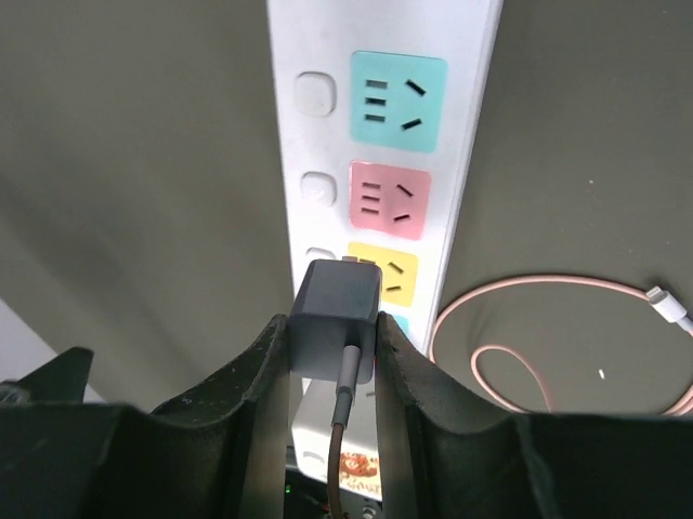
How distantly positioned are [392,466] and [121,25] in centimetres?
23.0

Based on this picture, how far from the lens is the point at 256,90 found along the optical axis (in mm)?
202

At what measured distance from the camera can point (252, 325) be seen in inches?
12.67

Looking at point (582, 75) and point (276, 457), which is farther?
point (582, 75)

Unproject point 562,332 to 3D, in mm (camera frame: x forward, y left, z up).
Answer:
(232, -119, -38)

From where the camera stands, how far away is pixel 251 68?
0.196m

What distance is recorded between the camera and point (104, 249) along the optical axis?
0.324 m

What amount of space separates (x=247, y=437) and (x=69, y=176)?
0.967ft

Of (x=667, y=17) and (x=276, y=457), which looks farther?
(x=667, y=17)

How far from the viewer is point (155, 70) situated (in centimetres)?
21.4

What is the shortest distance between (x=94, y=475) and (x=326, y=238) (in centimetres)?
17.7

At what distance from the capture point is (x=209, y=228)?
272mm

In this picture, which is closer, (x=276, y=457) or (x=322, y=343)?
(x=276, y=457)

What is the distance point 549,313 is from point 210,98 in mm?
209

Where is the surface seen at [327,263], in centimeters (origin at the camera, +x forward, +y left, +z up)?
(15.3, 0.7, 0.0)

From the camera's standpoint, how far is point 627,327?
0.216m

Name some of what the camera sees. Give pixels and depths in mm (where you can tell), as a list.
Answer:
- thin pink cable (564, 279)
- grey plug (338, 309): 132 mm
- teal socket (396, 100): 154 mm
- pink socket (391, 203): 182 mm
- yellow socket (396, 276): 205 mm

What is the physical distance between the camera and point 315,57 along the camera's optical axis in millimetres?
154
